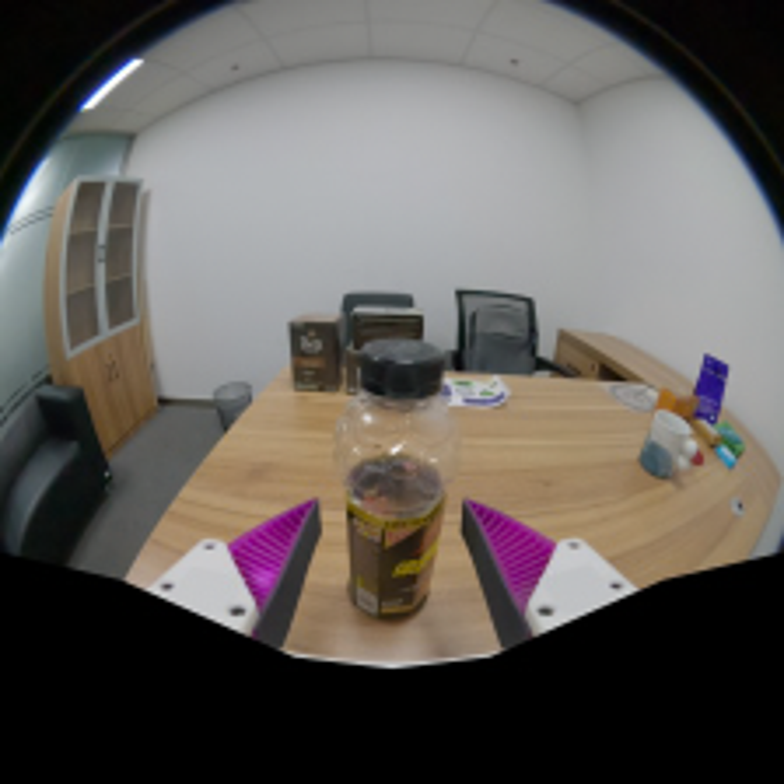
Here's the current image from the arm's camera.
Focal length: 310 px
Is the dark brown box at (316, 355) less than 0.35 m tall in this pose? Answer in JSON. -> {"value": true}
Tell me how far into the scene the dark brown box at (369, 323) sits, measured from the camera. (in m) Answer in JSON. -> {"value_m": 0.561}
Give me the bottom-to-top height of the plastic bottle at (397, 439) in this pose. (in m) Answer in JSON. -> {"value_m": 0.226}
